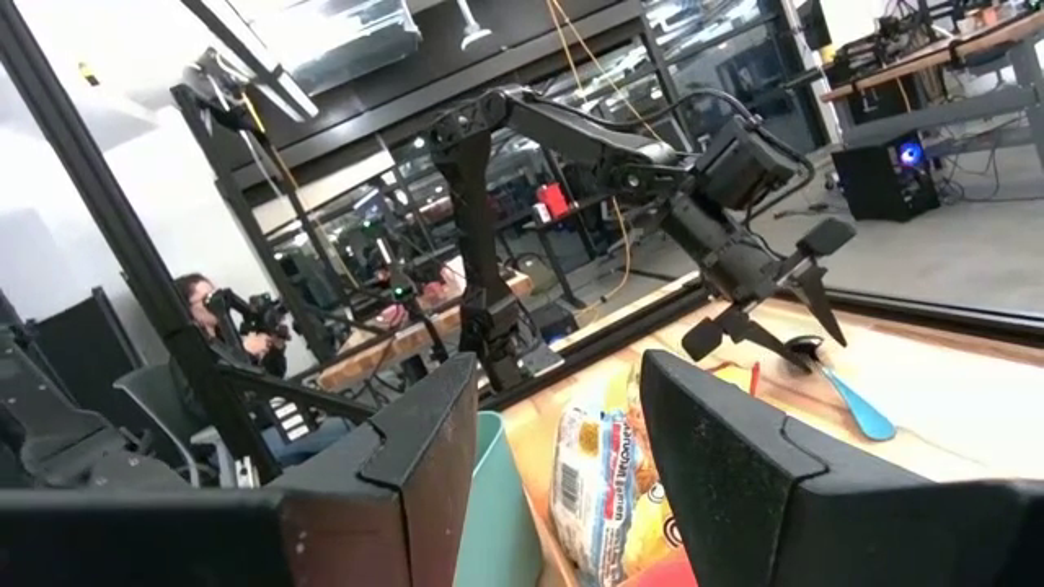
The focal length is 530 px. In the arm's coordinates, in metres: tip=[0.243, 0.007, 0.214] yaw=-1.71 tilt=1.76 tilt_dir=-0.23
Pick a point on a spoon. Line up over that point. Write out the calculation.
Spoon: pixel (875, 424)
Where the gripper would land: below the picture
Offset right in the picture ≈ 0.175 m
Offset up in the picture ≈ 0.280 m
Picture right, in the arm's axes = (cos(yaw), sin(yaw)) = (cos(-1.71), sin(-1.71)) = (-0.139, -0.990)
Picture up, in the arm's axes = (-sin(yaw), cos(yaw)) = (0.990, -0.139)
Move = offset right * picture right + offset up * picture up = 0.175 * (-0.139, -0.990) + 0.280 * (0.990, -0.139) = (0.253, -0.212) m
Goal = tip + move = (0.243, 0.007) + (0.253, -0.212) = (0.496, -0.205) m
Distance to move = sqrt(0.253^2 + (-0.212)^2) = 0.330 m
Lined up before moving (within 0.02 m)? 0.330 >= 0.02, so no
